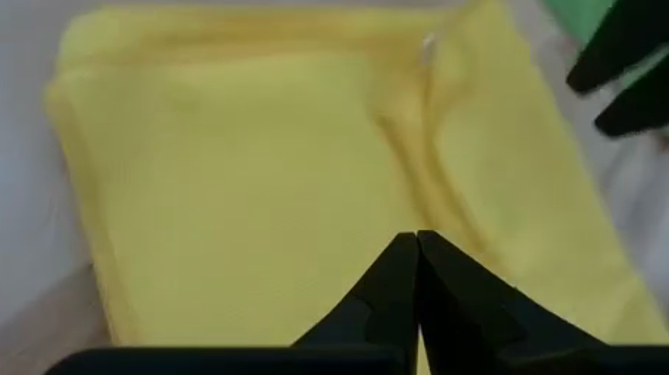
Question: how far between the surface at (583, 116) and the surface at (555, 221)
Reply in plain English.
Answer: Best guess: 8.4 cm.

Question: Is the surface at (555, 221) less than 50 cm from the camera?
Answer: yes

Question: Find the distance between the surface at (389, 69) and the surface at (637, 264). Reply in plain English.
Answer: About 18.5 cm.

